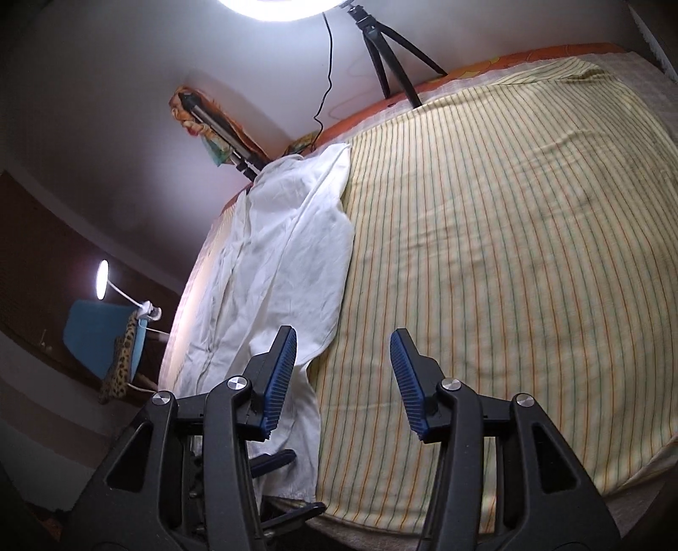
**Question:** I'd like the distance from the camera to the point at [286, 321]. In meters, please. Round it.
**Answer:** It's about 0.27 m away.

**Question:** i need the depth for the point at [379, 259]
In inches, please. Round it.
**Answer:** It's roughly 9 in from the lens.

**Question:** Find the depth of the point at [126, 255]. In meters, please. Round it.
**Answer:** The depth is 1.40 m.

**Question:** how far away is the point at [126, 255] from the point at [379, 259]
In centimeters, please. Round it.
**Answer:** 193 cm

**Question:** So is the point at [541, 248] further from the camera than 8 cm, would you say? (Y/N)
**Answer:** Y

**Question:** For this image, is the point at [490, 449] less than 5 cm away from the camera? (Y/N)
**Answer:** N

